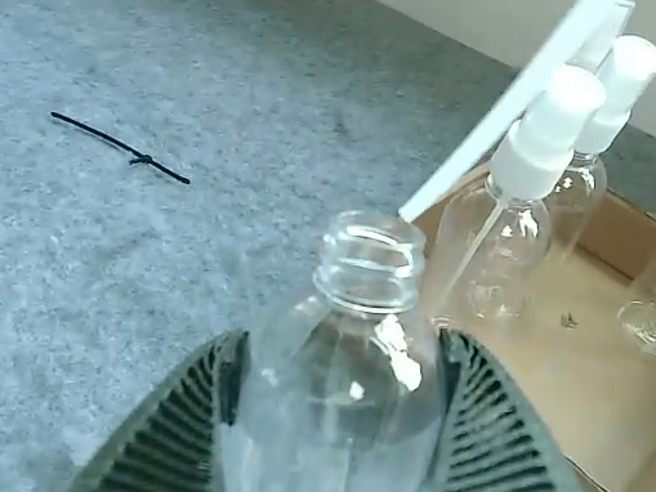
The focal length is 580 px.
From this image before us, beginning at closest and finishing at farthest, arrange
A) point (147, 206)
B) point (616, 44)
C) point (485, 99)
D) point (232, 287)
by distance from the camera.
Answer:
point (616, 44)
point (232, 287)
point (147, 206)
point (485, 99)

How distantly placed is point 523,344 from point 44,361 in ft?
0.705

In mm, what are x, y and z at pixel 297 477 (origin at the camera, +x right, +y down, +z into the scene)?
(-6, 46, 117)

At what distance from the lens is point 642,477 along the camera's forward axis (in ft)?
0.754

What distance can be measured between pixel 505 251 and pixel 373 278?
11.4 cm

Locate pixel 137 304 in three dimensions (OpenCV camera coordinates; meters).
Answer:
(-0.088, 0.027, 0.276)

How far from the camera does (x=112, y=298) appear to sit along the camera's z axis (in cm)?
27.7

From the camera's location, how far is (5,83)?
1.288 feet

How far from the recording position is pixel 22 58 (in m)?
0.416

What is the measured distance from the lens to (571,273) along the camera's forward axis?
31.5 centimetres

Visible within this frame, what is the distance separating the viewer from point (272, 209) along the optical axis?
1.086ft

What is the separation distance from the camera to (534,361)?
27.2 cm

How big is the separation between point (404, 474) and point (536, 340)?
0.607ft

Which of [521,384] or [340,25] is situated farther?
[340,25]

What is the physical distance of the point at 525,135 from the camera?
0.173 meters

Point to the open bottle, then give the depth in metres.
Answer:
(334, 429), 0.114 metres

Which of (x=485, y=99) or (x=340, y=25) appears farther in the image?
(x=340, y=25)

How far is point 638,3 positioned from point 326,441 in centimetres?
42.0
